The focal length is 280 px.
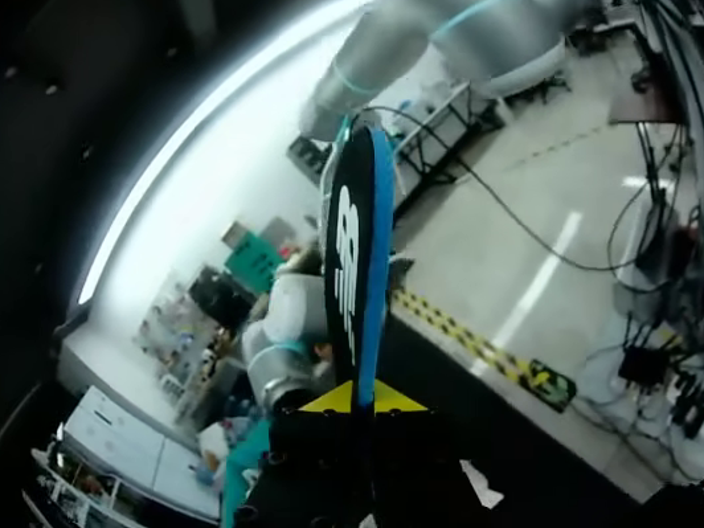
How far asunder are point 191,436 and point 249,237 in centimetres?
261.1

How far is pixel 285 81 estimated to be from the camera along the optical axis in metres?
2.613

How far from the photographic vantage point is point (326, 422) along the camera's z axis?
0.267ft

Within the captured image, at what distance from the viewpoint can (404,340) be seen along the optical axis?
2.297 ft

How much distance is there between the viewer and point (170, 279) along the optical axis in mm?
2689

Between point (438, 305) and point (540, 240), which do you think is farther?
point (438, 305)

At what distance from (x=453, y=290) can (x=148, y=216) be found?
10.365 ft

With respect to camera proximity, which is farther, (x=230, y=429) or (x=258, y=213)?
(x=258, y=213)

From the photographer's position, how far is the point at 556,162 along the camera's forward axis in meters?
1.747

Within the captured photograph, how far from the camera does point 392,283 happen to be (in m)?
2.504

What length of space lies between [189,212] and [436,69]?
11.251 ft

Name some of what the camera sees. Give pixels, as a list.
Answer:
- blue insole (356,248)

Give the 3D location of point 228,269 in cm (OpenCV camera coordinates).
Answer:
(-132.6, 4.7, 279.4)

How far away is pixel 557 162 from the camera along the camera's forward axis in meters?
1.731

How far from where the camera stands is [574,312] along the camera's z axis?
3.259ft

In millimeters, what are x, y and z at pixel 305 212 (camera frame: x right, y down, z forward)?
(-510, -560, 2975)

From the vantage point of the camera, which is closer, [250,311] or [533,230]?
[533,230]

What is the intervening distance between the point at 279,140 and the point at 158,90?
1.557m
